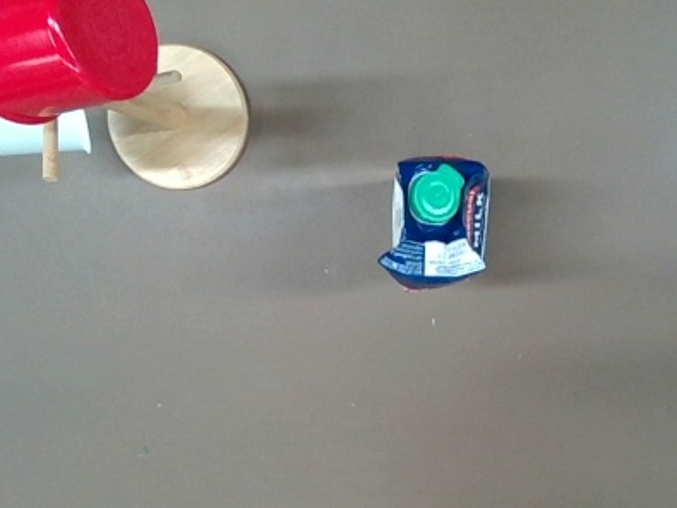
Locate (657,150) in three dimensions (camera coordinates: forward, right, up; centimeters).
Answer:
(56.3, 28.0, 9.2)

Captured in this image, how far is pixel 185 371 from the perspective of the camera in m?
0.642

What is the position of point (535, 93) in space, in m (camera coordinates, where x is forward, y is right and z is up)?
(0.576, 0.173, 0.140)

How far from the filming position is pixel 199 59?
1.992 ft

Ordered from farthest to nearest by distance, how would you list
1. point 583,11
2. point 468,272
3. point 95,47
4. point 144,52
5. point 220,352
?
1. point 220,352
2. point 583,11
3. point 468,272
4. point 144,52
5. point 95,47

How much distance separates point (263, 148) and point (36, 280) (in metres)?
0.250

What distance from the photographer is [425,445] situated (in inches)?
24.12

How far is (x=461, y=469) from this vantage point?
0.609 meters

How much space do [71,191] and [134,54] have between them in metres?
0.322

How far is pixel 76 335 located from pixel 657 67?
0.583m

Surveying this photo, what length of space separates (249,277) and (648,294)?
36.5 centimetres

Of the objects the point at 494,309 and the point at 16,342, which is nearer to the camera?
the point at 494,309

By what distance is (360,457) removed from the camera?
62.3cm

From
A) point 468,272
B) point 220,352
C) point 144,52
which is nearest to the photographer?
point 144,52

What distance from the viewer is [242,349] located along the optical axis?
63.2 centimetres

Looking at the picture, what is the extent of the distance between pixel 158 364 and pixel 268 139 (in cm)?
23.5

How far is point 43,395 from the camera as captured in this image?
66.5 cm

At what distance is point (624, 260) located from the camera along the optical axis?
1.881 ft

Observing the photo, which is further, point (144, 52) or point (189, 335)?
point (189, 335)

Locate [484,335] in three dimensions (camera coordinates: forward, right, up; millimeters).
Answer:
(597, 134, -75)

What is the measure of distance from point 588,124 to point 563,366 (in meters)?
0.218

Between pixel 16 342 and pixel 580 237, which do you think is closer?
pixel 580 237

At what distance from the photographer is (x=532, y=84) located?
0.576m
